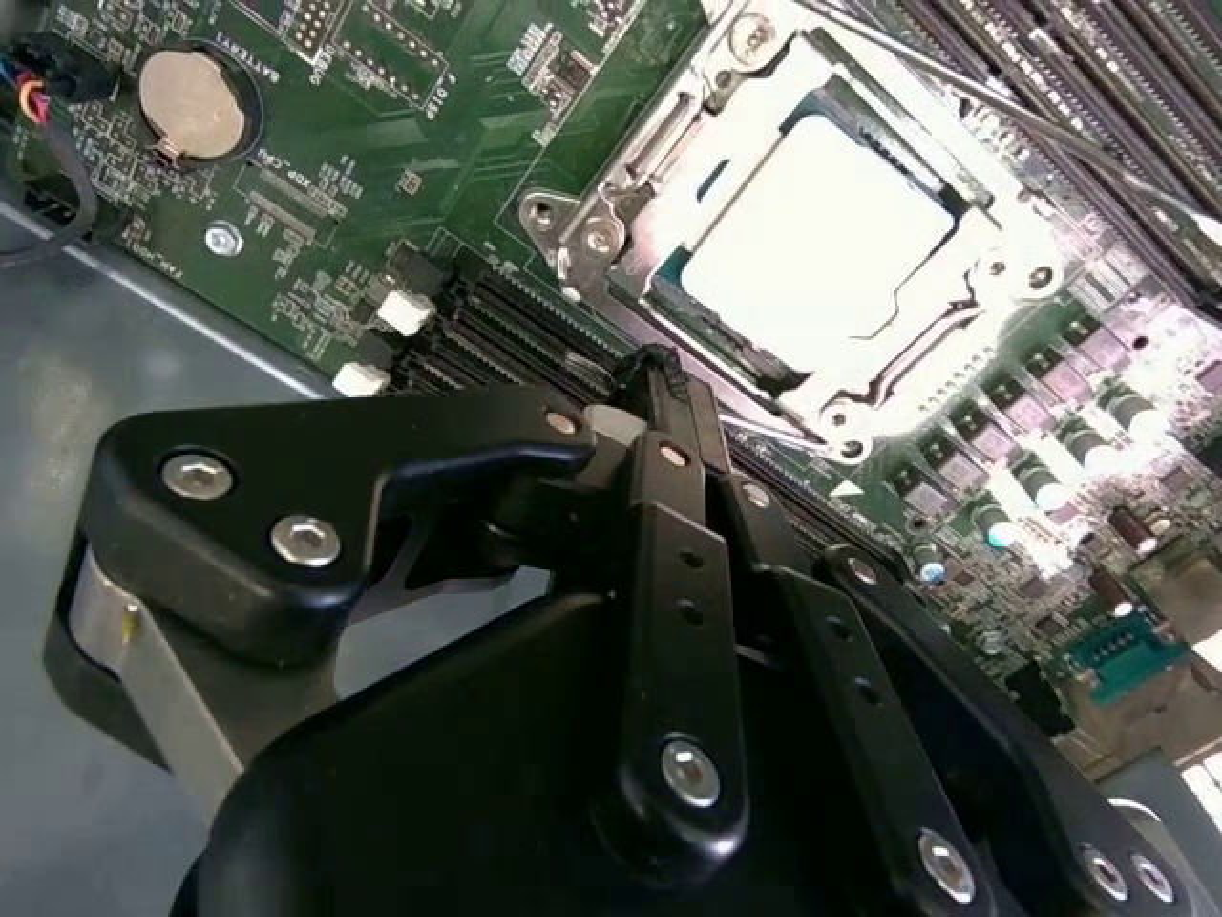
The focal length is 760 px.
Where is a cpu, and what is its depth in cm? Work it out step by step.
Position in the image: (818, 239)
Edge pixels: (749, 339), (886, 163)
Size in pixels = √((886 − 749)² + (339 − 163)²) = 223 px
Physical size ≈ 4.4 cm
Depth = focal length × physical size / size in pixels = 760 × 4.4 / 223 = 15.0 cm
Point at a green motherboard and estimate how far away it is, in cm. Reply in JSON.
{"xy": [361, 136], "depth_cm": 15.4}
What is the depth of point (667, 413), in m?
0.143
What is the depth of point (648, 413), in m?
0.145
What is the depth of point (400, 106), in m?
0.151
